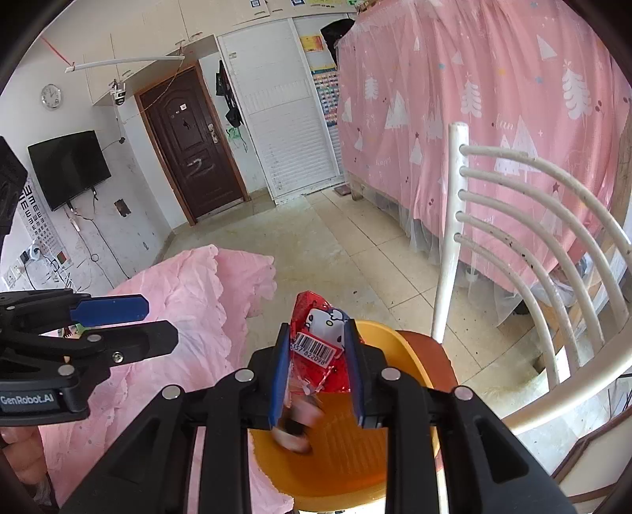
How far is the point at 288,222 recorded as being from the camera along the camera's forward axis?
210.2cm

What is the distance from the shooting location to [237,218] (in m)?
2.544

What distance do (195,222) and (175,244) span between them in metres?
0.473

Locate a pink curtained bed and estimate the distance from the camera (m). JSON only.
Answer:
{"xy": [494, 119], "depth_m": 0.588}

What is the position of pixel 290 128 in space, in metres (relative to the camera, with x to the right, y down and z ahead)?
(-0.257, -1.398, 2.115)

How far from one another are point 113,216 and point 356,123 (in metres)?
2.222

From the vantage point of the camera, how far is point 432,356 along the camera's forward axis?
413mm

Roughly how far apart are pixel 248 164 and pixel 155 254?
1548mm

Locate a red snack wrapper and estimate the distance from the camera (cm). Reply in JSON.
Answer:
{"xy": [320, 340], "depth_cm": 11.6}

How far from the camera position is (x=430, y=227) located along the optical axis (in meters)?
1.087

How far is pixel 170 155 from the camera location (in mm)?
2371

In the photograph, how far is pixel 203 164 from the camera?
2573 millimetres

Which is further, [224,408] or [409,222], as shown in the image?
[409,222]

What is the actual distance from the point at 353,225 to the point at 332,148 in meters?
1.099

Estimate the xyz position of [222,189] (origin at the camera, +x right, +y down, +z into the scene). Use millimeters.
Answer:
(-1197, -1011, 2815)

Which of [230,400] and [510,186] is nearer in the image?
[230,400]

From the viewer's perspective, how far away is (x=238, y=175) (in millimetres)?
2748

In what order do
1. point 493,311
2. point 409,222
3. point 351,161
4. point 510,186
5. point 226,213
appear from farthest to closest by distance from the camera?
point 226,213 > point 351,161 > point 409,222 > point 493,311 > point 510,186

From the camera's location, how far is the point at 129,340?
0.274ft
